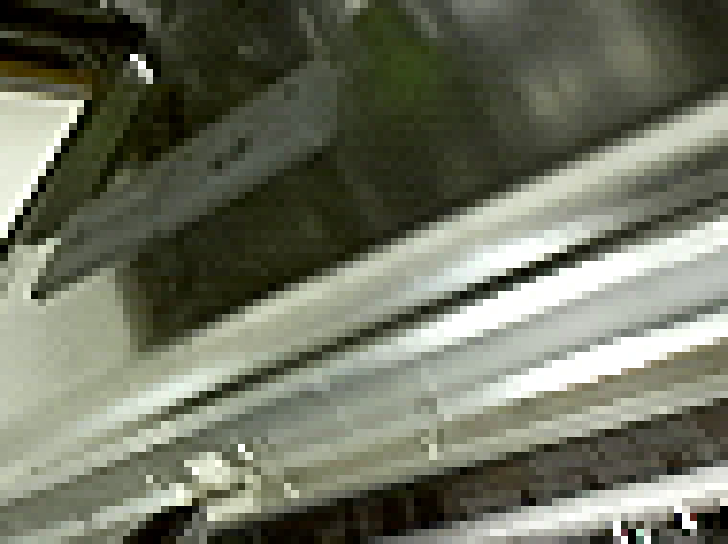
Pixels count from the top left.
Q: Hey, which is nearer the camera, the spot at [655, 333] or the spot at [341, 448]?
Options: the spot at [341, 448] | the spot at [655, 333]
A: the spot at [655, 333]
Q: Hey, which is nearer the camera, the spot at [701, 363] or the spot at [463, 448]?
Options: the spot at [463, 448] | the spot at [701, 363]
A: the spot at [701, 363]
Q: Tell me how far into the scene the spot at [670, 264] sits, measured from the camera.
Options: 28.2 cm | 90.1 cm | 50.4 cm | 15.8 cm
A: 15.8 cm
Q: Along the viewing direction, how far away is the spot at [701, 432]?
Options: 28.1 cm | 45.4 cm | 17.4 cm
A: 17.4 cm
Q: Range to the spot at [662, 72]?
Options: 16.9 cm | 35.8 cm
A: 16.9 cm
